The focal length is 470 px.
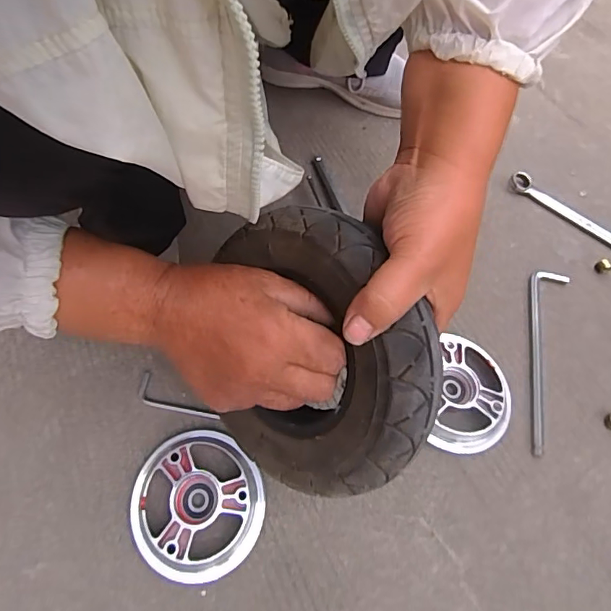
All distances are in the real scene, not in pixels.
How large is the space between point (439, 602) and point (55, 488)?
0.318 meters

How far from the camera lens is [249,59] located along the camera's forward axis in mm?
138

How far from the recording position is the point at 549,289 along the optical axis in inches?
21.03

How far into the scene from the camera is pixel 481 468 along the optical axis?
0.450 metres

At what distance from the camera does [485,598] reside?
412 mm

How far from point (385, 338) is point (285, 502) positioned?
22.5 cm

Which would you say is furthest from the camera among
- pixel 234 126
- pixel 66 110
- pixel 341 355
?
pixel 341 355

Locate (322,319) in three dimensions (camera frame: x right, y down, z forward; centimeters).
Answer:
(0.9, 0.6, 29.7)

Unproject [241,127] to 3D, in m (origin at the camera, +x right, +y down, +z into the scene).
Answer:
(-0.025, -0.069, 0.169)

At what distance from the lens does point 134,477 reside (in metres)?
0.414

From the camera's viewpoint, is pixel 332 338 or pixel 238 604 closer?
pixel 332 338

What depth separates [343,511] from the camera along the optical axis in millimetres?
423

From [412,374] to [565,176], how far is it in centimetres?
47.8

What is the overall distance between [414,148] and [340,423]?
0.549 feet

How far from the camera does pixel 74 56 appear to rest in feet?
0.374

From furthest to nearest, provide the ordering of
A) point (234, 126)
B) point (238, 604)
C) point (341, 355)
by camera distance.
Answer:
point (238, 604) → point (341, 355) → point (234, 126)

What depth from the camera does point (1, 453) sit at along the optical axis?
0.410 metres

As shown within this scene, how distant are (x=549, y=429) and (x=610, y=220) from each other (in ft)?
0.907

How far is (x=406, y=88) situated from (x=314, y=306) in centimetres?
15.0

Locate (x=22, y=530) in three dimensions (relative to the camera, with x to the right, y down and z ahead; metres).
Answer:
(-0.231, 0.177, 0.393)

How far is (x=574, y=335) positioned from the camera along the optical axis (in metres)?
0.513

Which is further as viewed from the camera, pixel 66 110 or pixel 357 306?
pixel 357 306

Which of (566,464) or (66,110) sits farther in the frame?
(566,464)
